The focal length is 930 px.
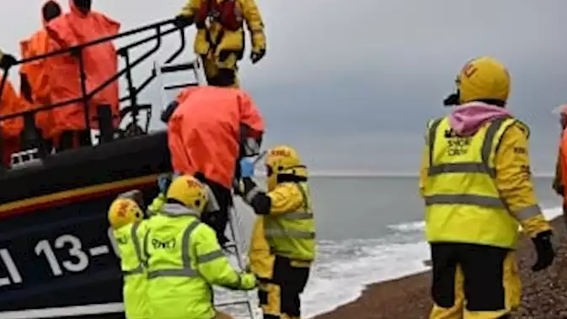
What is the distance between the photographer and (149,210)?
516cm

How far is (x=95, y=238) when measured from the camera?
6351mm

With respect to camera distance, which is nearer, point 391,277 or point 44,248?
point 44,248

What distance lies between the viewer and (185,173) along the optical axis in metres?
5.48

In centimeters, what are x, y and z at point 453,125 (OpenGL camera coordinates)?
(73, 15, -412)

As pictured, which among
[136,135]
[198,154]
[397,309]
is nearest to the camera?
[198,154]

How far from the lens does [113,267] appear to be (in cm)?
638

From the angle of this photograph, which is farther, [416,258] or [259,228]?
[416,258]

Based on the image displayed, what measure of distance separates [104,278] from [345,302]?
21.2ft

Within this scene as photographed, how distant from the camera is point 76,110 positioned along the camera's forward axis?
22.1 ft

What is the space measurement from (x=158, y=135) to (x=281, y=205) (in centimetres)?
127

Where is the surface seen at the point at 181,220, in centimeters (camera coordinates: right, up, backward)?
(-52, -31, -476)

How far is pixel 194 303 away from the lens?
4.68 m

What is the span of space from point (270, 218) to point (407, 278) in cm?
958

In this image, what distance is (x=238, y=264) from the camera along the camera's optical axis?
5735mm

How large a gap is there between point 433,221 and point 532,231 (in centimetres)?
45

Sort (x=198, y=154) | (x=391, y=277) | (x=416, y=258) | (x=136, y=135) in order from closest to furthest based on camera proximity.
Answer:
(x=198, y=154), (x=136, y=135), (x=391, y=277), (x=416, y=258)

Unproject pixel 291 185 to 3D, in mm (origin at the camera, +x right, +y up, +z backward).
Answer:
(47, -151, -5457)

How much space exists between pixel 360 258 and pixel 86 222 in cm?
1327

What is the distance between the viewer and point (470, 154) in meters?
4.06

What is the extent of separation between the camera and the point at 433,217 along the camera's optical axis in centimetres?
416

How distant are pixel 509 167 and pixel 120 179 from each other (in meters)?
3.04

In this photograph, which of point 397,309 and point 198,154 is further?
point 397,309
